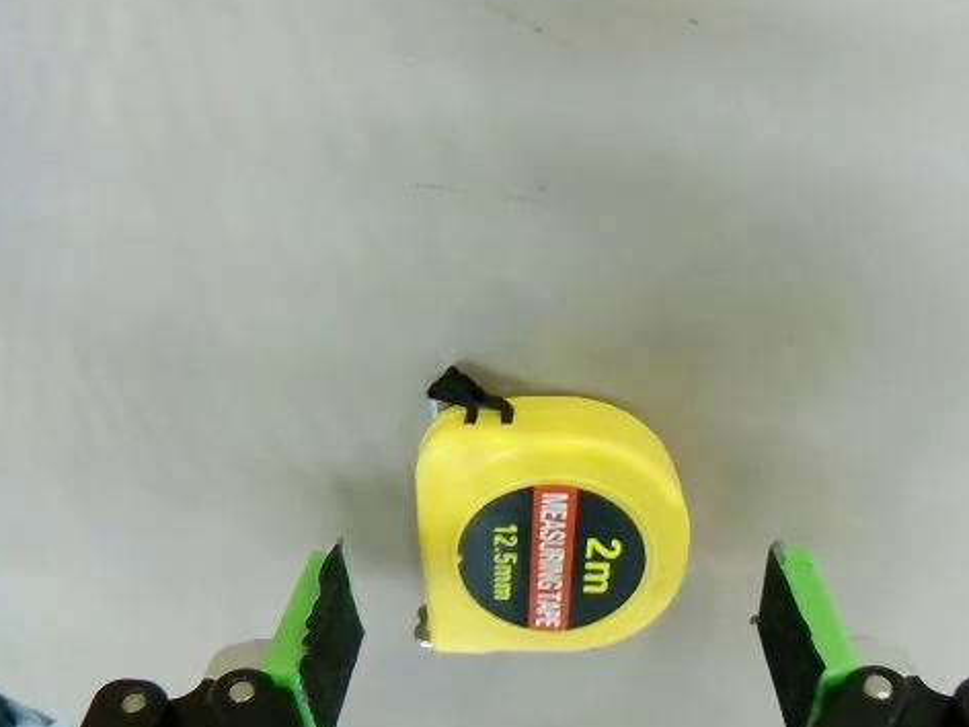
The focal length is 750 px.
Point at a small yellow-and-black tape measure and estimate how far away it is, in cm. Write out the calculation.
Location: (551, 549)
Edges: (419, 511), (686, 511)
Apparent span = 686 - 419 = 267 px
Physical span: about 5.4 cm
Distance from the camera = focal length * physical span / apparent span = 750 * 5.4 / 267 = 15.2 cm
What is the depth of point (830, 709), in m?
0.09
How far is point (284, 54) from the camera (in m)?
0.14
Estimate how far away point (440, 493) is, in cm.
14.5
